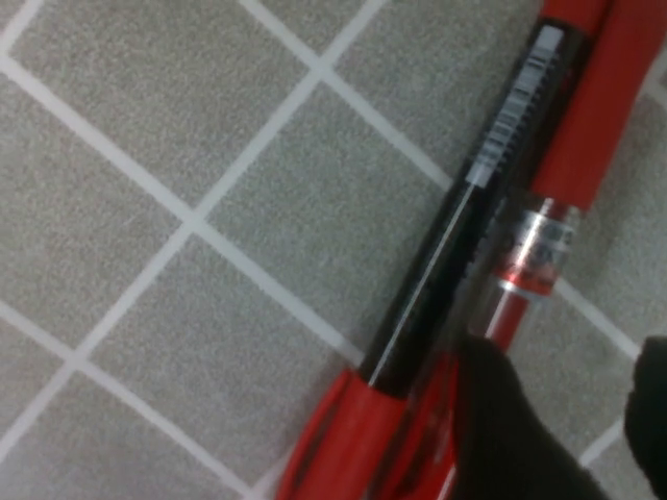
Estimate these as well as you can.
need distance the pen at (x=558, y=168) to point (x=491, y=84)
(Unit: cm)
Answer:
About 2.1cm.
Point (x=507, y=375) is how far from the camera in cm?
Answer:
About 9.5cm.
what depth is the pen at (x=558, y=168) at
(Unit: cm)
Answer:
About 11.2cm.
